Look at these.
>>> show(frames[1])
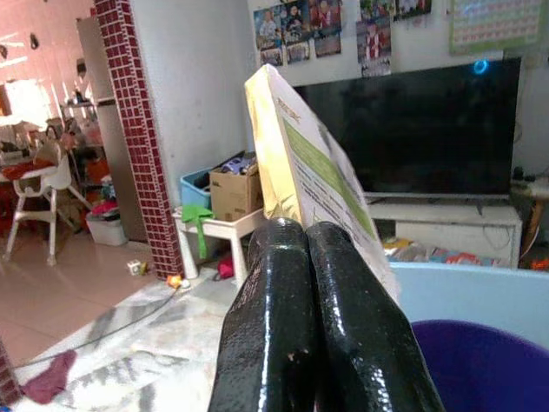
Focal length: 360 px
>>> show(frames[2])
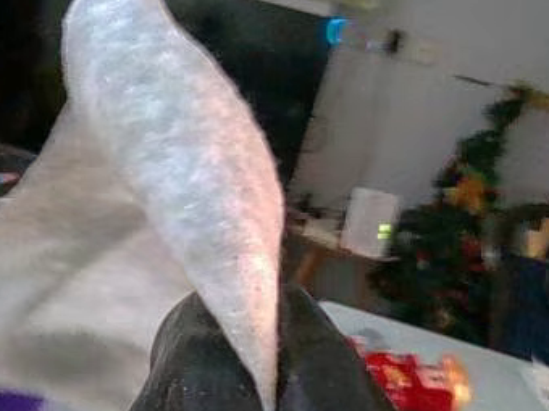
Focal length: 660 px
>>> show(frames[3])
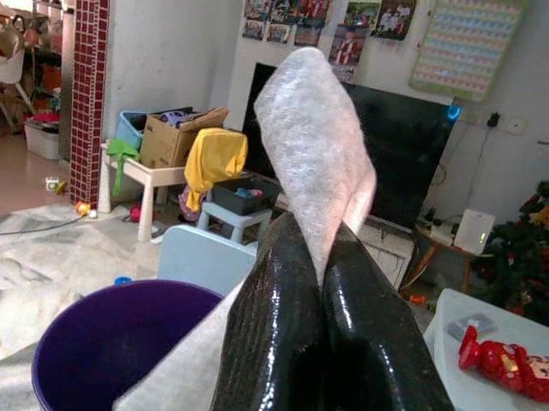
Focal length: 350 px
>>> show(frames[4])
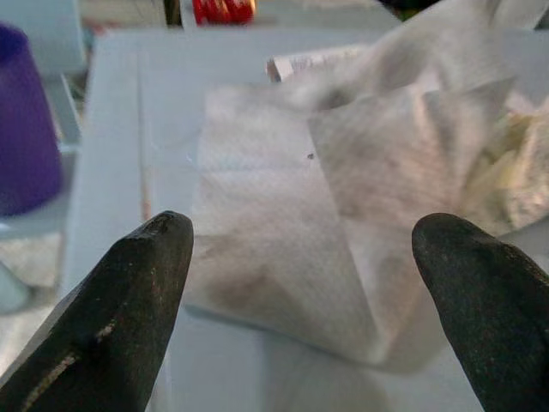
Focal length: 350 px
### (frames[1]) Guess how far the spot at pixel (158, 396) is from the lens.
About 121.8 centimetres

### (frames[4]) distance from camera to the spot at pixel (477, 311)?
About 7.2 centimetres

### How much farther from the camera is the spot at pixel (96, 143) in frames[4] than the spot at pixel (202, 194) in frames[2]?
12.2 centimetres

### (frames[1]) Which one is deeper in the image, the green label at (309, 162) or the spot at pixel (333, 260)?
The green label at (309, 162)

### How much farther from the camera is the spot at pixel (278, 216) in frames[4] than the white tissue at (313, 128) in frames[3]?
6.3 centimetres

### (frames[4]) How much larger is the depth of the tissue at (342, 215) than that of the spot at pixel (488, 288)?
About 6.3 centimetres

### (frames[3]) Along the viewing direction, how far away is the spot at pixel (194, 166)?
About 166.0 centimetres

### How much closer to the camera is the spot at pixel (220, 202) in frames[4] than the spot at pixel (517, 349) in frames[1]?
33.6 centimetres

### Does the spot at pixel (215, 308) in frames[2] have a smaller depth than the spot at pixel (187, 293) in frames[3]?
Yes

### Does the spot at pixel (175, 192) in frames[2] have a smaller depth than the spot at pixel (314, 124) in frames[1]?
Yes

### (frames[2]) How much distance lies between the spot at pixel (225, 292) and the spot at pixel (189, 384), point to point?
About 1.1 centimetres

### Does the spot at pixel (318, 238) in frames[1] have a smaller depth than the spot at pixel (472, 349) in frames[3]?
Yes

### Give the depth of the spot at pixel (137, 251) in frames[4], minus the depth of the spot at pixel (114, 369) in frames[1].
-130.5 centimetres

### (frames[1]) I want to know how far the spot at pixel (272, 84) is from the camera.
About 14.0 centimetres

